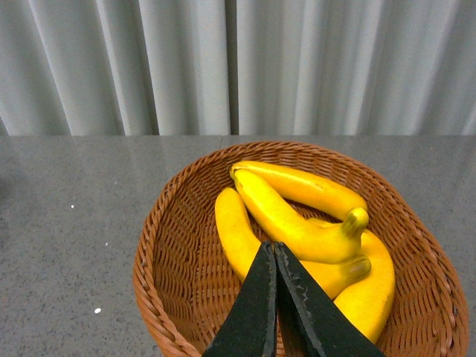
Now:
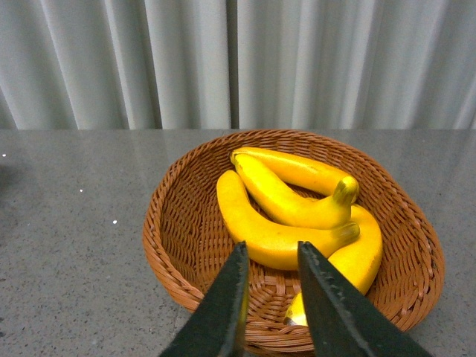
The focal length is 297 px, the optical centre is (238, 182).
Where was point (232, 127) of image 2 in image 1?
[232, 133]
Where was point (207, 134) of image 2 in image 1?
[206, 141]
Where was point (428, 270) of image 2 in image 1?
[450, 317]
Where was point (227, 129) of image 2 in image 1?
[226, 135]
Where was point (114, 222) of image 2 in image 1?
[107, 243]
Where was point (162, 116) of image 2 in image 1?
[159, 121]
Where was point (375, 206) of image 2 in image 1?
[385, 230]
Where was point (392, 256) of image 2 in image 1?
[405, 291]
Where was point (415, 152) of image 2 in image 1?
[423, 162]
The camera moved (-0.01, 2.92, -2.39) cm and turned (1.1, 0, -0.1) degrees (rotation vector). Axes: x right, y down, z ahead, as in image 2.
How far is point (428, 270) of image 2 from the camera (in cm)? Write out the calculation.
Match in image 1: (450, 317)
Lens distortion: small
With the camera's turn undone = (450, 317) rotated by (-1.1, 0, 0.1) degrees = (452, 324)
Shift in y = 324 - 270 = 54 px
Pixels from centre = 324 - 182 = 142 px
Depth = (focal length * move down - pixels from centre * move ahead) / shift = (297 * 2.92 - 142 * (-2.39)) / 54 = (867.24 - (-339.38)) / 54 = 1206.62 / 54 = 22.3 cm
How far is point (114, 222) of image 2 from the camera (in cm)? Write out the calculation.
Match in image 1: (107, 243)
Lens distortion: small
With the camera's turn undone = (107, 243) rotated by (-1.1, 0, 0.1) degrees = (106, 249)
Shift in y = 249 - 222 = 27 px
Pixels from centre = 249 - 182 = 67 px
Depth = (focal length * move down - pixels from centre * move ahead) / shift = (297 * 2.92 - 67 * (-2.39)) / 27 = (867.24 - (-160.13)) / 27 = 1027.37 / 27 = 38.1 cm
